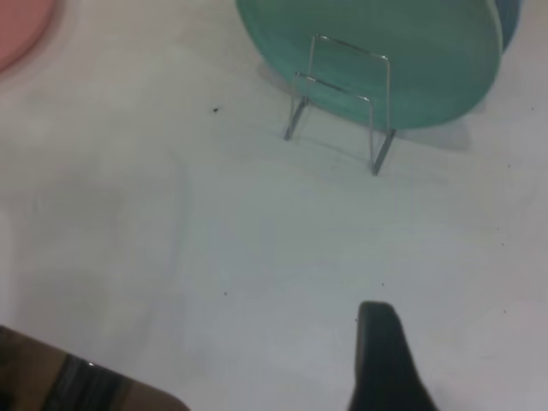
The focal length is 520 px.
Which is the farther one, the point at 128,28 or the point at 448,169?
the point at 128,28

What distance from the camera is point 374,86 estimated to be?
0.43 meters

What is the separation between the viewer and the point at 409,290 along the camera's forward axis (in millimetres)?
410

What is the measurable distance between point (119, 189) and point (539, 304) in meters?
0.36

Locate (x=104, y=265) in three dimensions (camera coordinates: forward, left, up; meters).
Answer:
(0.444, 0.141, -0.048)

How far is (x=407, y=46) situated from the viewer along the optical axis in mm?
384

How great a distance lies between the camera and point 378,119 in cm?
45.2

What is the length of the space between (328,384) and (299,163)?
18.5 cm

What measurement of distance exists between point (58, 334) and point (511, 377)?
351mm

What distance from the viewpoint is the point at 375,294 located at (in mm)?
412

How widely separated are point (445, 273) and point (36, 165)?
1.221ft

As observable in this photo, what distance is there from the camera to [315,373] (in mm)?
396

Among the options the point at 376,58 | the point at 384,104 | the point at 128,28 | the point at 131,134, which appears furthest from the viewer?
the point at 128,28

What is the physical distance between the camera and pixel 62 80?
1.689 ft

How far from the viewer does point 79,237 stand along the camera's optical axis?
0.46 meters

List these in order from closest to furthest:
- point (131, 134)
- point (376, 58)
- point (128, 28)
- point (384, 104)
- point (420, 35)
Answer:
point (420, 35) < point (376, 58) < point (384, 104) < point (131, 134) < point (128, 28)

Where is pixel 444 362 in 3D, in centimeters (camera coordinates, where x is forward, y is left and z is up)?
(38.9, -13.0, -11.3)

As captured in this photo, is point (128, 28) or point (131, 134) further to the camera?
point (128, 28)

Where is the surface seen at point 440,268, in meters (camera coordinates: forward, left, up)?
(0.414, -0.135, -0.046)

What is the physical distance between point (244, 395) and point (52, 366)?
0.515 feet

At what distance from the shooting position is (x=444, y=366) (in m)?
0.39

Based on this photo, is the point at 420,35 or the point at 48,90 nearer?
the point at 420,35

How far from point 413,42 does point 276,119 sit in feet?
0.47
